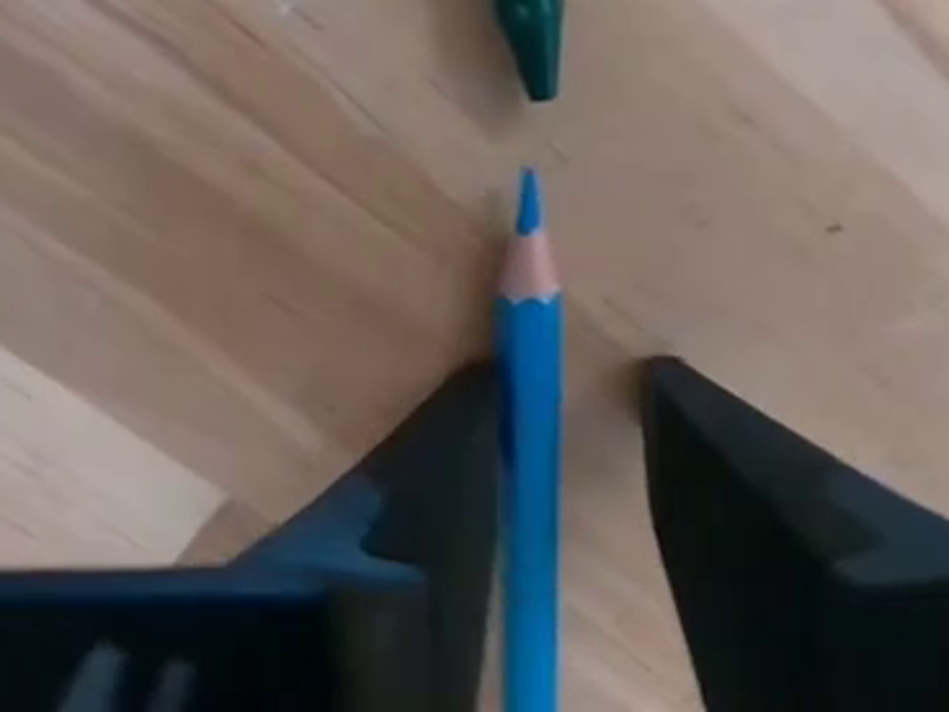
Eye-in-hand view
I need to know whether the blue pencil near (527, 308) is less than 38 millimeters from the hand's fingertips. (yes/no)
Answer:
Yes.
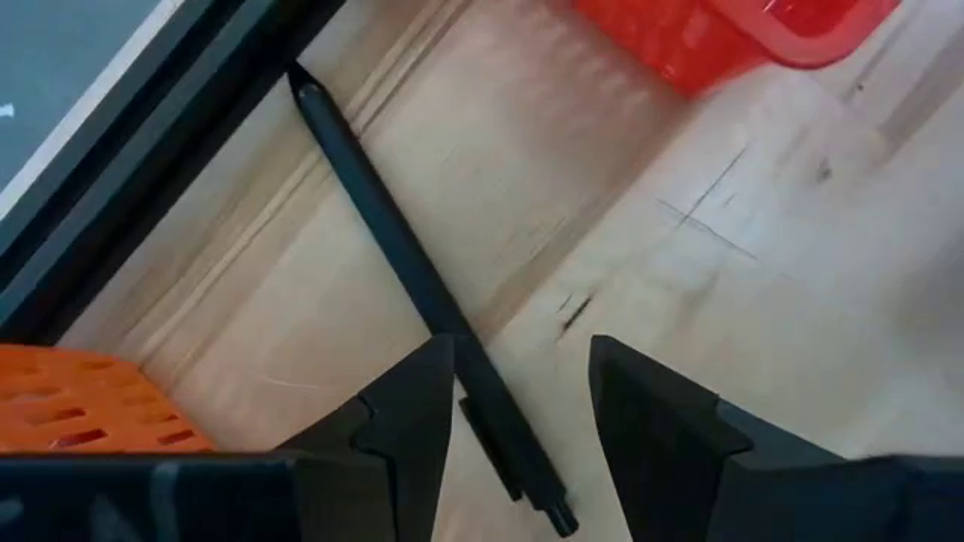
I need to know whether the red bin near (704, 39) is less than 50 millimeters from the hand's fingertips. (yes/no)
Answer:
No.
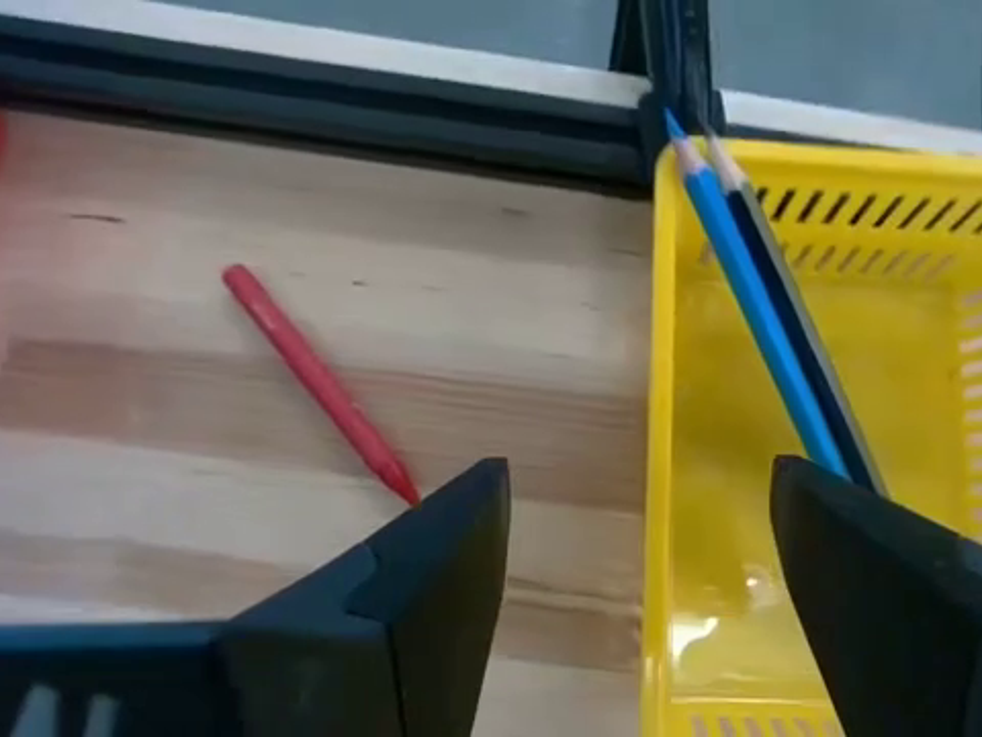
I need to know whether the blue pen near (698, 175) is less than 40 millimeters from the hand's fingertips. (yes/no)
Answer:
No.
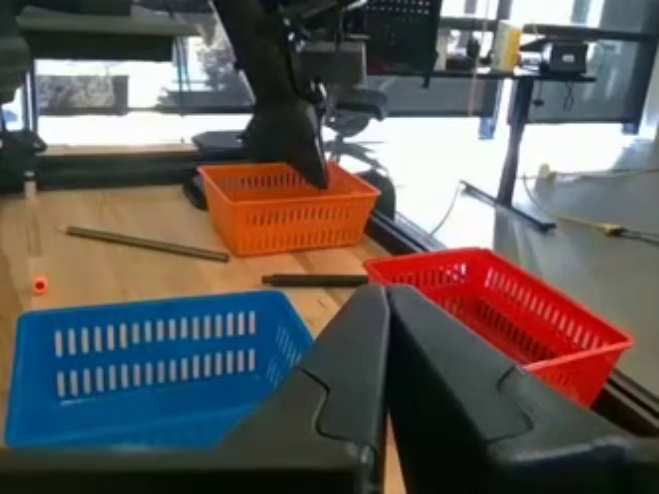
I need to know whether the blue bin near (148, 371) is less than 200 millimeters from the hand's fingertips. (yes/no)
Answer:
No.
